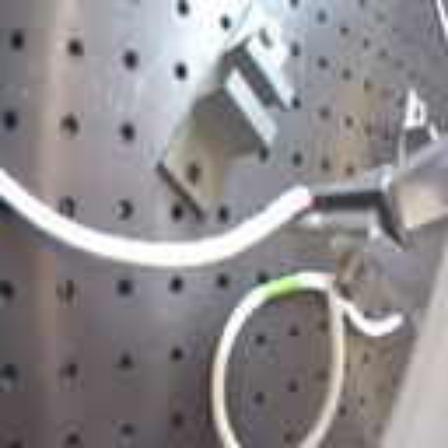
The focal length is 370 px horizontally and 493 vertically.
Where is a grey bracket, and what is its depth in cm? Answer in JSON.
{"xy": [229, 120], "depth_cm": 15.6}
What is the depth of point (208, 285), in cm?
17.0
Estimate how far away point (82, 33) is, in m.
0.134
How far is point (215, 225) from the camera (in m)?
0.171
